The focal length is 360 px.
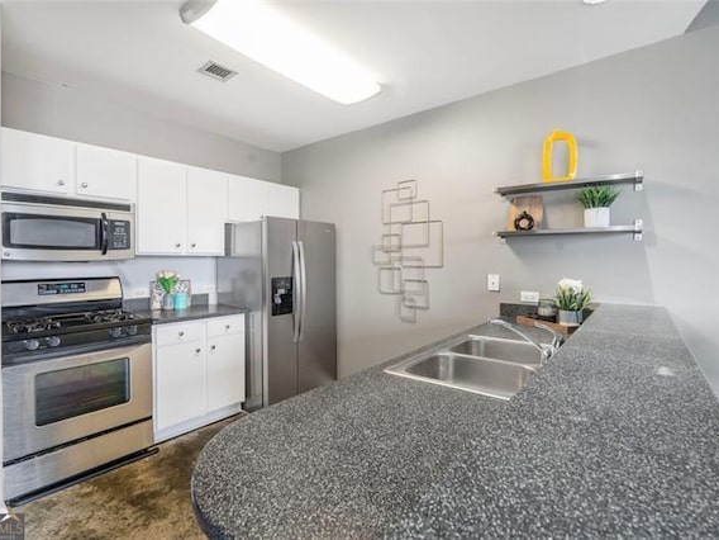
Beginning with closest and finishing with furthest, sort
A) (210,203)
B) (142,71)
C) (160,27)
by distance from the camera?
(160,27) → (142,71) → (210,203)

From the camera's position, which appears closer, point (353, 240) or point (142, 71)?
point (142, 71)

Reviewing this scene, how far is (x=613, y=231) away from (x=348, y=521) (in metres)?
2.17

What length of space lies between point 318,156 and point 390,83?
136cm

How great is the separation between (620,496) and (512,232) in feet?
6.94

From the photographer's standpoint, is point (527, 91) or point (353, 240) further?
point (353, 240)

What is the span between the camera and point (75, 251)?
7.43ft

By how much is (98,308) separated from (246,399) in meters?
1.34

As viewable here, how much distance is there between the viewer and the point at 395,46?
6.68 ft

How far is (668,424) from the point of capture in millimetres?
593

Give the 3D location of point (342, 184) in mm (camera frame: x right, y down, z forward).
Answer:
(-170, -831, 3467)

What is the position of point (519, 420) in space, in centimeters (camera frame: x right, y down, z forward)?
(26, 25, 60)

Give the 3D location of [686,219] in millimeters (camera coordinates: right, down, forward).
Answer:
(1786, -273, 1996)

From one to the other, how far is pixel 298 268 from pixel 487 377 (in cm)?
191

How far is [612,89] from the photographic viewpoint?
7.19 ft

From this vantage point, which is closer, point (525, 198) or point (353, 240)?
point (525, 198)

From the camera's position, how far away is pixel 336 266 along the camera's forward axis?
3.50m

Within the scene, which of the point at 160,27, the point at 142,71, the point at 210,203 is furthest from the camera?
the point at 210,203

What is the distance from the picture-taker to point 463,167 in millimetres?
2734

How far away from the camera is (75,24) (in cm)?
183

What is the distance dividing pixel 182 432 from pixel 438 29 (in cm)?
314

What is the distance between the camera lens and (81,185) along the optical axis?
2309 mm

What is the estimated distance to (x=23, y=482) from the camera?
184 centimetres
